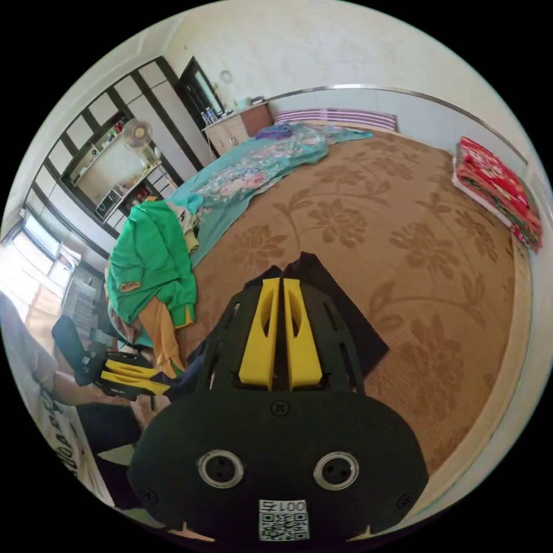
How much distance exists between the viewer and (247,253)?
52.8 centimetres

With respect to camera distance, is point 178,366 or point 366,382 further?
point 178,366

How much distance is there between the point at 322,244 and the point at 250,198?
417mm

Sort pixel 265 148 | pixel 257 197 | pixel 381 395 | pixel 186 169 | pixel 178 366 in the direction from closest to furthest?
pixel 381 395 → pixel 178 366 → pixel 257 197 → pixel 265 148 → pixel 186 169

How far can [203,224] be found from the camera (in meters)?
0.691

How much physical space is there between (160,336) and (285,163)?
949 mm

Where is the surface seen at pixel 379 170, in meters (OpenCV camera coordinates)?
(0.458, -0.503, 0.542)

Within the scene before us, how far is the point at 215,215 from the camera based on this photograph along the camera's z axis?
695 millimetres

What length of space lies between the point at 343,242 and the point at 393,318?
0.800 feet

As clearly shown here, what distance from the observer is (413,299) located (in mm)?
295

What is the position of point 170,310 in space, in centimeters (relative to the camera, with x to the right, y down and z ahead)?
(-36.6, 9.8, 47.6)

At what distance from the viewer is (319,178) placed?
614mm

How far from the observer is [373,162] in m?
0.581

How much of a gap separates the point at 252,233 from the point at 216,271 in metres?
0.182

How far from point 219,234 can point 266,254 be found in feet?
0.853

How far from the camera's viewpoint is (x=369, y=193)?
19.23 inches

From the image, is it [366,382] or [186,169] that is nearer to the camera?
[366,382]

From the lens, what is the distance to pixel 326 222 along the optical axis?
19.06 inches

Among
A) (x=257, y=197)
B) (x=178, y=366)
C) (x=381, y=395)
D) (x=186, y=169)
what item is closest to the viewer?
(x=381, y=395)

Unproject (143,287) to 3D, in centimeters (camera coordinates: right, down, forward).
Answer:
(-46.5, 2.0, 44.3)

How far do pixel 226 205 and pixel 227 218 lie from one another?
88 millimetres

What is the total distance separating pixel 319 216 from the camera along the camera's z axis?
0.506 metres

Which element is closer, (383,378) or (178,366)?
(383,378)
